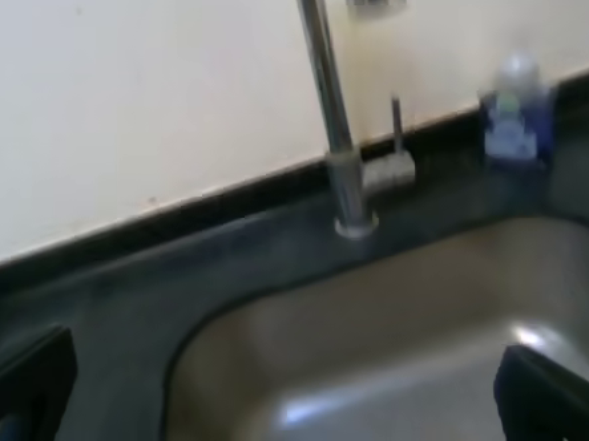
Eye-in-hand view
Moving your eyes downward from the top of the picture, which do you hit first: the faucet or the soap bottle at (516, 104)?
the soap bottle
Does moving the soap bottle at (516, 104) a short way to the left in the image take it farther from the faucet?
no
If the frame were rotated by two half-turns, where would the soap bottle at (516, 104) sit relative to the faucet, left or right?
right
